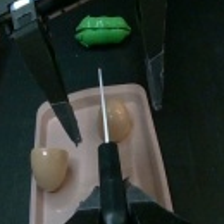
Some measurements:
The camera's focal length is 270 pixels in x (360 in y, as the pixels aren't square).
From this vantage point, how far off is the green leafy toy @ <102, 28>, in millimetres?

422 mm

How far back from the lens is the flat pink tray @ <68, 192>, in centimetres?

29.9 cm

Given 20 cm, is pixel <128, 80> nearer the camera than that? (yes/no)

no

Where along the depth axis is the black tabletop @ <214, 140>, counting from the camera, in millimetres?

316 mm

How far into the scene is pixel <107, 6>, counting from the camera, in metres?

0.505 m

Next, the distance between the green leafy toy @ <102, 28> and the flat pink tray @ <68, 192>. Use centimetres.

20.6 cm

